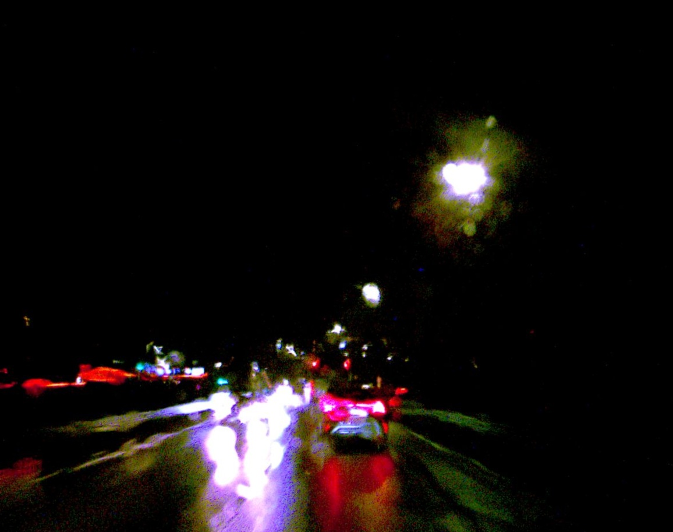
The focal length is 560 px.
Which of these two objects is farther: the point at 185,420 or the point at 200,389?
the point at 200,389

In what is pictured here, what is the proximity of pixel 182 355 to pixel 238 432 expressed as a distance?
624 cm

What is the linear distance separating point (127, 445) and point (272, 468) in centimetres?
548

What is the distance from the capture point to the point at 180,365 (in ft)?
83.4

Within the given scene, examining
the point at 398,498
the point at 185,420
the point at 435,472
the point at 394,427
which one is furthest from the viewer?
the point at 185,420

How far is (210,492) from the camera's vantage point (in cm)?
772

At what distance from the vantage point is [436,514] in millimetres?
6009

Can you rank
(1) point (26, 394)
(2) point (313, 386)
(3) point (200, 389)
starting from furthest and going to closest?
(3) point (200, 389) > (2) point (313, 386) > (1) point (26, 394)

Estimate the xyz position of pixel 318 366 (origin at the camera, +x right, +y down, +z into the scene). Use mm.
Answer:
(-1081, 5846, 33304)

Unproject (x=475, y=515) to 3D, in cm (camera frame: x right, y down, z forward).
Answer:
(160, 278, 603)

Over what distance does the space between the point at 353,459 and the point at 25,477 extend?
8971 millimetres

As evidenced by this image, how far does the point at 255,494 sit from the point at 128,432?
10.9 meters

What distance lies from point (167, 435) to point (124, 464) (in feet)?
21.7

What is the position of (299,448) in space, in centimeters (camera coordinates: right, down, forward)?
(-88, 412, 1263)

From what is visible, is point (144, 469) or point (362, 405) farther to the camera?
point (362, 405)

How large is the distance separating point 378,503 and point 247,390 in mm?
14920

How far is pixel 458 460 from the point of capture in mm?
10345

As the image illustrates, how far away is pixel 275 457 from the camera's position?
1119 cm

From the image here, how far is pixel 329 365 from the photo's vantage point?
3347cm

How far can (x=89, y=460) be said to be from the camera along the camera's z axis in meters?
11.3

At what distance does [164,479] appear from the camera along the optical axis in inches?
349

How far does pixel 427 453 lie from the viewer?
1145cm

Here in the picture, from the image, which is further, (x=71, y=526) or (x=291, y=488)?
(x=291, y=488)
